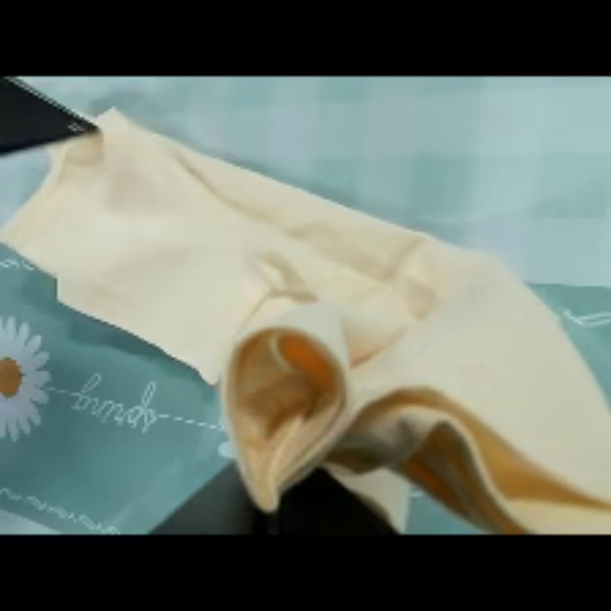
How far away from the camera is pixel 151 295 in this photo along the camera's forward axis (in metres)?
0.510

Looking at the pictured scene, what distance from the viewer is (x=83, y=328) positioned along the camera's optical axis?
575mm

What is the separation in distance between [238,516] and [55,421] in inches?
19.46

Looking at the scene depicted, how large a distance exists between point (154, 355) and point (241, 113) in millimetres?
210

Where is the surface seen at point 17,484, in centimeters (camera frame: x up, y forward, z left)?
(-14.1, 61.4, 24.3)

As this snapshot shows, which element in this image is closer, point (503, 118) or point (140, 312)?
point (503, 118)

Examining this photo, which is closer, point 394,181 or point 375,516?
point 375,516

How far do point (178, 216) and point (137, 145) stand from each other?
7.6 cm

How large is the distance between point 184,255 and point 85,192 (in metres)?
0.125

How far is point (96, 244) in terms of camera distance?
534 mm

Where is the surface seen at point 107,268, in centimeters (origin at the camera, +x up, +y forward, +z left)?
(6.0, 52.6, 13.3)

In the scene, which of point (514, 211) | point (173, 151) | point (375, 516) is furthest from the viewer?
point (173, 151)

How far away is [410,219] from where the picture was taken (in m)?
0.424

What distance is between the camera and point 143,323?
1.694 ft

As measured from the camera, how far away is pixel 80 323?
577 millimetres

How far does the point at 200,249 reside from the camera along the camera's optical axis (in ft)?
1.595

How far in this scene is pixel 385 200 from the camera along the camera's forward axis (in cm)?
43.3

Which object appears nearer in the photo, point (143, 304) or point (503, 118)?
point (503, 118)

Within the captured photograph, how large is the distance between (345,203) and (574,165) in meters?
0.147

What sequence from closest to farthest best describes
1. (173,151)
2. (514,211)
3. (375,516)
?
(375,516) < (514,211) < (173,151)

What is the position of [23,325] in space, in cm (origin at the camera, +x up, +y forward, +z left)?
(1.4, 61.8, 23.9)

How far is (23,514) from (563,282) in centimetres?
51.7

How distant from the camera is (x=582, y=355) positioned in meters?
0.368
